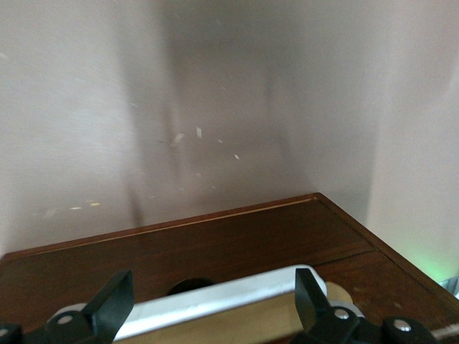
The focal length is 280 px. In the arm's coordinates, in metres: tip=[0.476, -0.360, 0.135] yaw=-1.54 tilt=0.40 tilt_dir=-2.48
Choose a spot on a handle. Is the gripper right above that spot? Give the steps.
Handle: at (215, 304)
Spot straight below the gripper: (188, 184)
Error right in the image: about 0.001 m
Error up in the image: about -0.030 m
Image right, in the arm's axes = (cos(yaw), sin(yaw)) = (cos(-1.54), sin(-1.54)) = (0.031, -1.000)
Image up, in the arm's axes = (-sin(yaw), cos(yaw)) = (1.000, 0.031)
Move = error right * image right + error up * image up = 0.001 * (0.031, -1.000) + (-0.030) * (1.000, 0.031) = (-0.030, -0.002) m
Target = tip + move = (0.476, -0.360) + (-0.030, -0.002) = (0.446, -0.362) m
Length of the move = sqrt((-0.030)^2 + (-0.002)^2) = 0.030 m
Lined up (within 0.02 m)? 0.030 >= 0.02, so no
